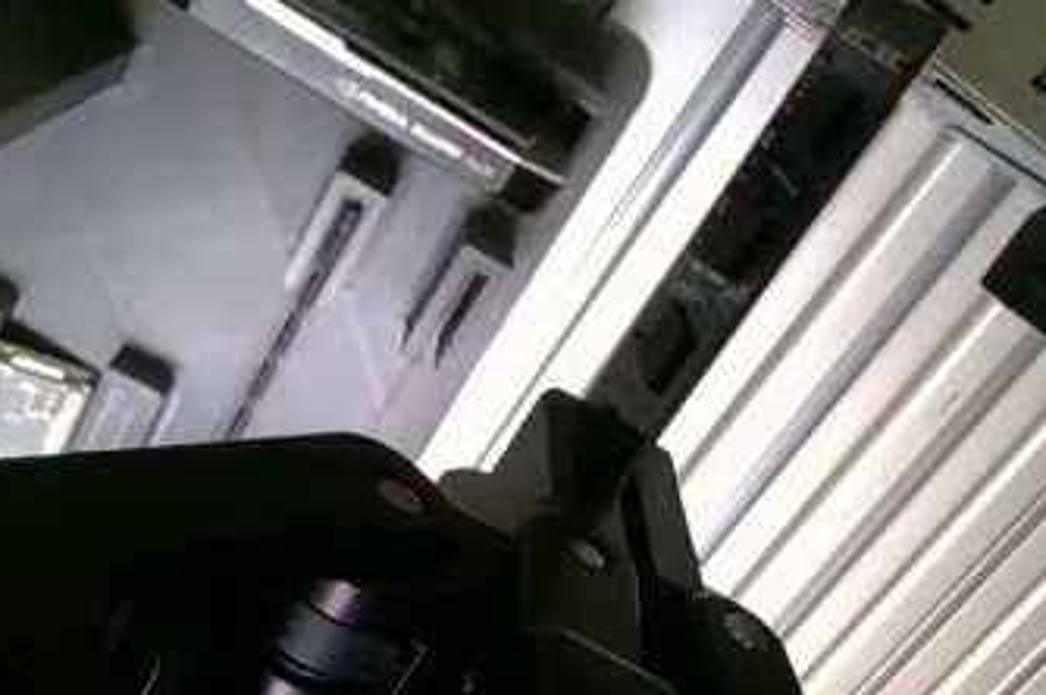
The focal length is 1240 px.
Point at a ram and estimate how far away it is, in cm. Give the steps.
Position in the image: (787, 183)
Endpoints: (628, 419), (907, 2)
Size in the image = √((907 − 628)² + (419 − 2)²) = 502 px
Real size ≈ 5.5 cm
Distance from the camera = focal length × real size / size in the image = 1240 × 5.5 / 502 = 13.6 cm
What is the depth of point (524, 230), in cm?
33.4
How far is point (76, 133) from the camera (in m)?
0.318
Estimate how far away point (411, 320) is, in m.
0.343
